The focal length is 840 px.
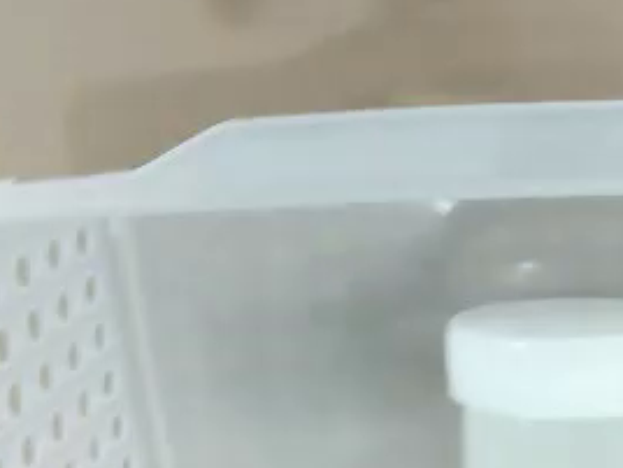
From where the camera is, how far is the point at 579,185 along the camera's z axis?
0.350 ft

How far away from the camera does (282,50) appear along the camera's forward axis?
0.186m

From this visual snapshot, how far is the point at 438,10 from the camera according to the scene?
17.6cm

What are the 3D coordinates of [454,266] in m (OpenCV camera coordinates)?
(0.032, 0.007, 0.189)

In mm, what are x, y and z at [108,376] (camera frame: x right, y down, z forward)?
(-51, 34, 204)

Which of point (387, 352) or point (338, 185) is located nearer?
point (338, 185)

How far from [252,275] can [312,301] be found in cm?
1.6

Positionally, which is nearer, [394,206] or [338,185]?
[338,185]

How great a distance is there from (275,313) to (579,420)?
0.283ft

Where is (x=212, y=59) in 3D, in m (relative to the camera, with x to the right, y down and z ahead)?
(-0.023, -0.040, 0.190)

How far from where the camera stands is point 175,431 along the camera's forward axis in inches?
8.52

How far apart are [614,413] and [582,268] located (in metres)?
0.053

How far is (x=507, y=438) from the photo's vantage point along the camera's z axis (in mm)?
143

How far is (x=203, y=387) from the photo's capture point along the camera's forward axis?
8.31 inches

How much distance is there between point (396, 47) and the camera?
0.591 feet

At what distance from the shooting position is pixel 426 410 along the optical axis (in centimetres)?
19.9

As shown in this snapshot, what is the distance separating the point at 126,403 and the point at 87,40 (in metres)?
0.091

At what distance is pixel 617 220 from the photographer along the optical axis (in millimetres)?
177

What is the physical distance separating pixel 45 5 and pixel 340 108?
0.079 metres

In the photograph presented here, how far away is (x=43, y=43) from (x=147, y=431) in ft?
0.336
